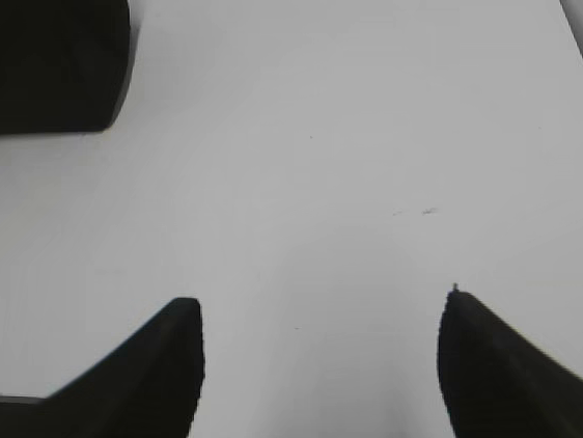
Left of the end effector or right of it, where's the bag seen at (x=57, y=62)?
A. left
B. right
A
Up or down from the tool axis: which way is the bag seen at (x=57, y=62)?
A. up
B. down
A
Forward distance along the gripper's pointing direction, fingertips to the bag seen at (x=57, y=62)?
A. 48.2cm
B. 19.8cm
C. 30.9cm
C
